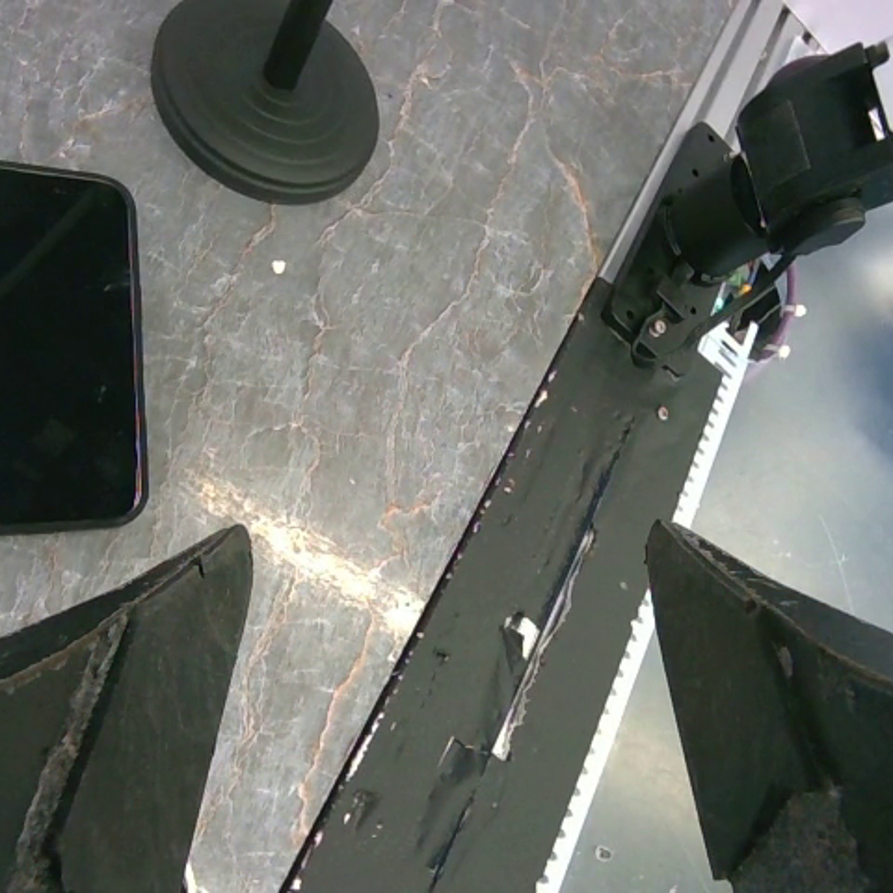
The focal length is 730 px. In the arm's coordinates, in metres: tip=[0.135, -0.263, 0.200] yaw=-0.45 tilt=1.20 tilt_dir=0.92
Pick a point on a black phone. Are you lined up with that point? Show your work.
Black phone: at (34, 389)
Going straight down, the gripper lands at: (252, 599)
Gap right in the picture ≈ -0.092 m
Gap up in the picture ≈ 0.076 m
Picture right, in the arm's axes = (cos(yaw), sin(yaw)) = (cos(-0.45), sin(-0.45)) = (0.900, -0.435)
Picture up, in the arm's axes = (-sin(yaw), cos(yaw)) = (0.435, 0.900)
Move = gap right × picture right + gap up × picture up = -0.092 × (0.900, -0.435) + 0.076 × (0.435, 0.900) = (-0.050, 0.108) m
New position = tip + move = (0.135, -0.263) + (-0.050, 0.108) = (0.085, -0.155) m
Distance to move = √((-0.050)² + 0.108²) = 0.119 m
Lined up (within 0.02 m)? 0.119 ≥ 0.02, so no
